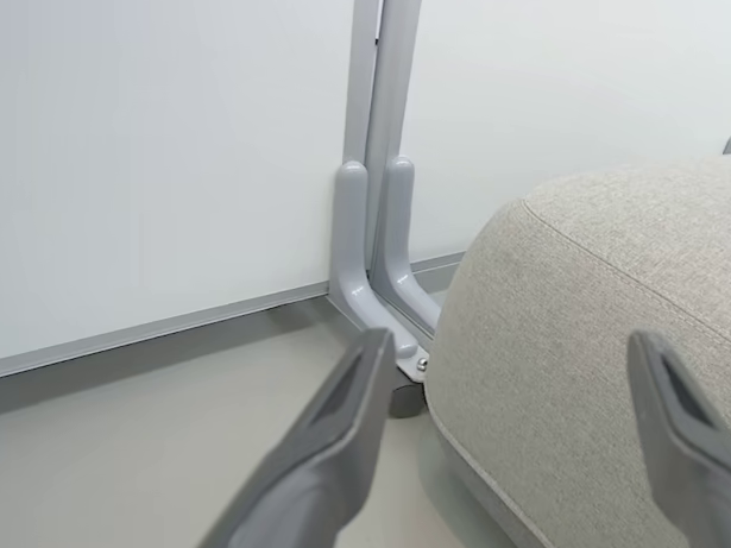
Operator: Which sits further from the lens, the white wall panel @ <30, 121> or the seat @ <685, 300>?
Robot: white wall panel
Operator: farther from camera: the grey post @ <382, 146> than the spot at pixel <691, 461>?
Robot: yes
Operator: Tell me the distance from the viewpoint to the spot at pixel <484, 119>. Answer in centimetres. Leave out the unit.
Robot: 77
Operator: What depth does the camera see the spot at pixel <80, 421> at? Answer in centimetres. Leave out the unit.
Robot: 64
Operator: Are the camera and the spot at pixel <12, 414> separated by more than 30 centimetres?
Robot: yes
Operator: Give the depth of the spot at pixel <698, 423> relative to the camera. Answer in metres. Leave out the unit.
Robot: 0.08
